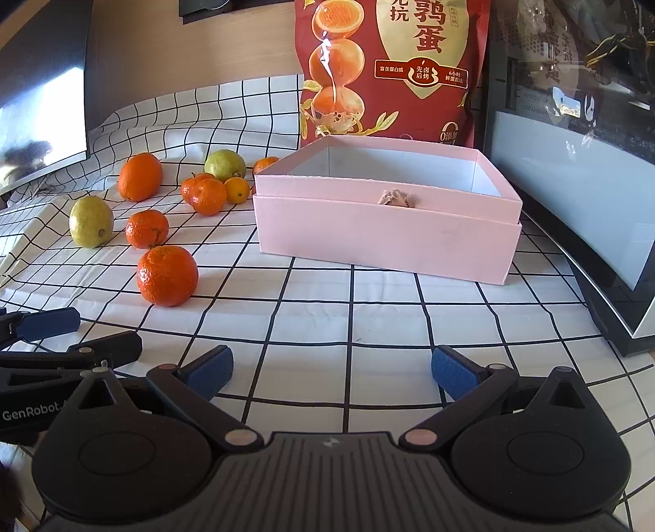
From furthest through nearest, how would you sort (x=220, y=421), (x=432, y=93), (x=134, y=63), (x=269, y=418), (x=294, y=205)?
(x=134, y=63) → (x=432, y=93) → (x=294, y=205) → (x=269, y=418) → (x=220, y=421)

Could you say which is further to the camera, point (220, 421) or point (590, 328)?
point (590, 328)

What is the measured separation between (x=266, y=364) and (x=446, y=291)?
5.15 inches

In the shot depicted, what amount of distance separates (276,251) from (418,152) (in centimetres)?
23.1

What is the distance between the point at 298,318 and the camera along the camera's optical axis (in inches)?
7.38

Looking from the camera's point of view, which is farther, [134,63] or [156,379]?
[134,63]

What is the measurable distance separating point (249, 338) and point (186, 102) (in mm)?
504

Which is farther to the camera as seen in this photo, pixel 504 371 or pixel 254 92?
pixel 254 92

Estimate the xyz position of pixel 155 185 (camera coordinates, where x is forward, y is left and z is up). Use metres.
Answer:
(0.404, 0.274, 0.140)

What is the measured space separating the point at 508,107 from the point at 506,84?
1.43 inches

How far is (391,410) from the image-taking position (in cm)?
13.3

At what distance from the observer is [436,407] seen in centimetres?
13.2

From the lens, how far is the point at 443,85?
306 millimetres

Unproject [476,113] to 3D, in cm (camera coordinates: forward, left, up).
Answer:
(35.3, -20.6, 23.0)

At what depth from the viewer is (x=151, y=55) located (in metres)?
0.396

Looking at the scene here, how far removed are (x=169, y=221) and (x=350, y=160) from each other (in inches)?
9.42

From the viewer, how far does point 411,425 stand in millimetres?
125

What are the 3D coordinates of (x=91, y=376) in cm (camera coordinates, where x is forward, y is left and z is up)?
(6.5, 7.0, -3.0)

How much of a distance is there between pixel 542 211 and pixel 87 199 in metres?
0.486

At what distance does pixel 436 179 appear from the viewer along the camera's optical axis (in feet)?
1.183

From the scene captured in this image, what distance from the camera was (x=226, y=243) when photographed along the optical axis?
0.272 meters

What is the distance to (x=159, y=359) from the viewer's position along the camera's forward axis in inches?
6.18

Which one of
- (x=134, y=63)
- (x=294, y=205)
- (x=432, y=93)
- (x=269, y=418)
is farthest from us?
(x=134, y=63)
